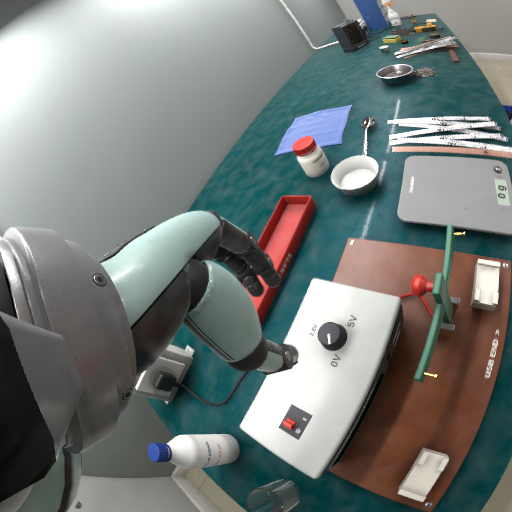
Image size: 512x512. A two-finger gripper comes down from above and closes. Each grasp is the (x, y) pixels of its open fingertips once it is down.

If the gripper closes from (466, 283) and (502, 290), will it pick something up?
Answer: Yes

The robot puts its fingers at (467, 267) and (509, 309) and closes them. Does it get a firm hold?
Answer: No

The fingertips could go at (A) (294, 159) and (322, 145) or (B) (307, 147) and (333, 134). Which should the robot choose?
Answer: A

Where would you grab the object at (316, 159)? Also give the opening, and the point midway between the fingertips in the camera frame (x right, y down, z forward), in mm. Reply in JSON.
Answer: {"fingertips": [[294, 161], [323, 145]], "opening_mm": 80, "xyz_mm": [123, -237, 514]}

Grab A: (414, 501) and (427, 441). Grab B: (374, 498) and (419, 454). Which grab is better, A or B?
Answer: A

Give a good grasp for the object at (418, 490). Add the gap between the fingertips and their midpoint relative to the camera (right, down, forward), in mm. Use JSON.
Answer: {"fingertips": [[403, 466], [443, 478]], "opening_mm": 59, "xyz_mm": [195, 252, 146]}

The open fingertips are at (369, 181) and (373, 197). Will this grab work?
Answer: Yes

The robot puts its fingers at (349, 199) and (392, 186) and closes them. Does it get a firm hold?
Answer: No

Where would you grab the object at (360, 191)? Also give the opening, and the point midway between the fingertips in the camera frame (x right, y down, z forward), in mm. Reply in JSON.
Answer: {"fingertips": [[340, 198], [382, 187]], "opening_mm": 90, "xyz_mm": [207, -124, 432]}

